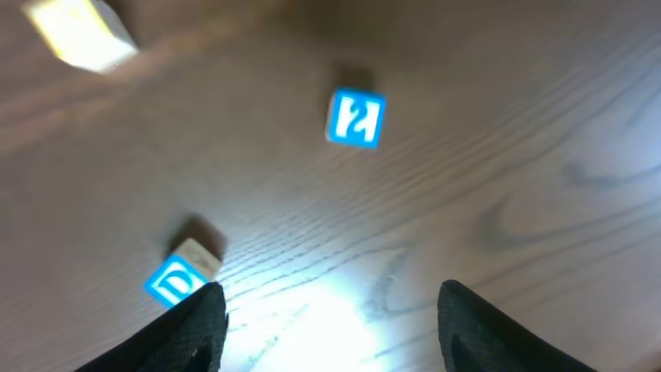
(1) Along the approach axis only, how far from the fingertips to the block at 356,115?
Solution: ~11.8 cm
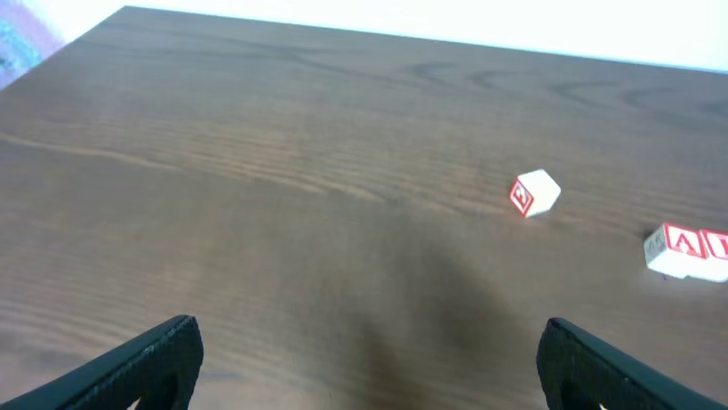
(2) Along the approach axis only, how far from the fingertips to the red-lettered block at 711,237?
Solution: ~20.0 cm
